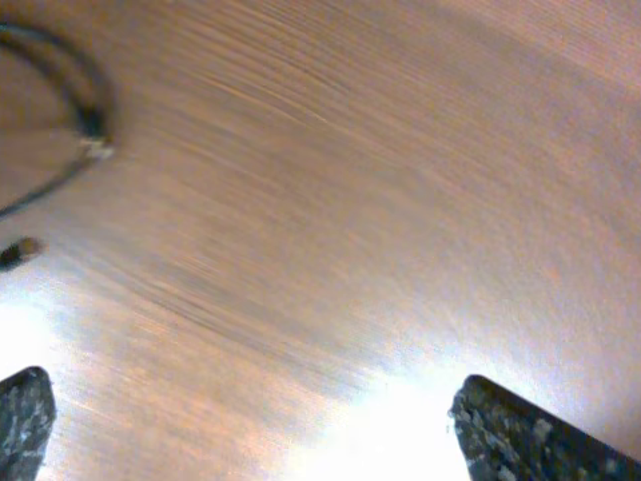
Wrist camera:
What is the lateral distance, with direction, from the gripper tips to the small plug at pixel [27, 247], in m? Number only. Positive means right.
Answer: -0.177
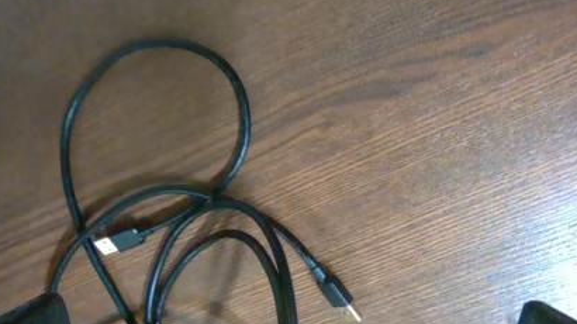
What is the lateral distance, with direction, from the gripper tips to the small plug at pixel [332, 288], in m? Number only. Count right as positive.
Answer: +0.021
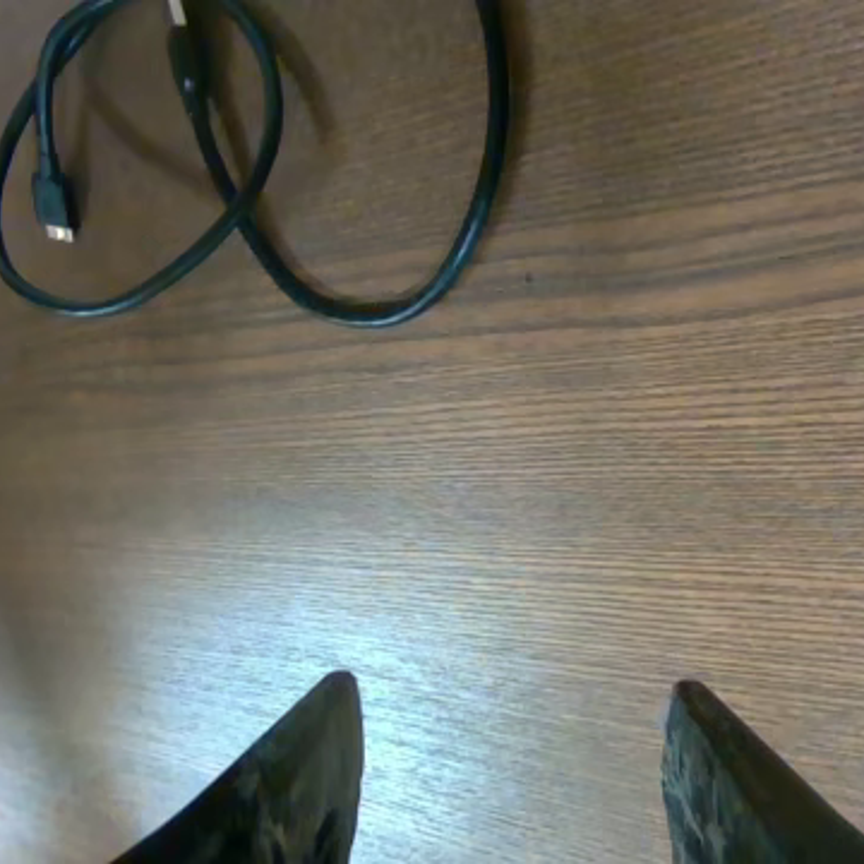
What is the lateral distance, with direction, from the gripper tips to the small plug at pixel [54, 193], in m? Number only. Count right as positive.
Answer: -0.189
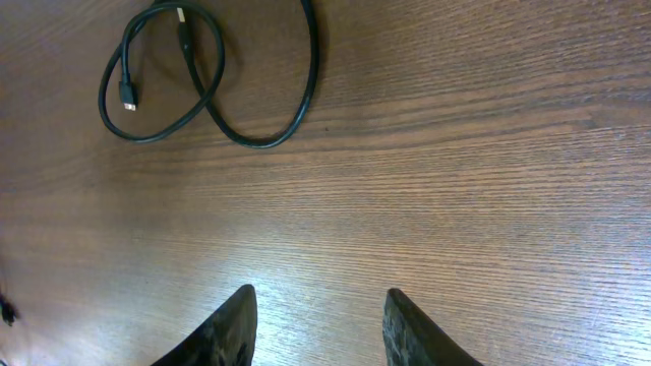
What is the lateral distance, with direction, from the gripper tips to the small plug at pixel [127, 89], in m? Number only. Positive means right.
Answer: -0.189
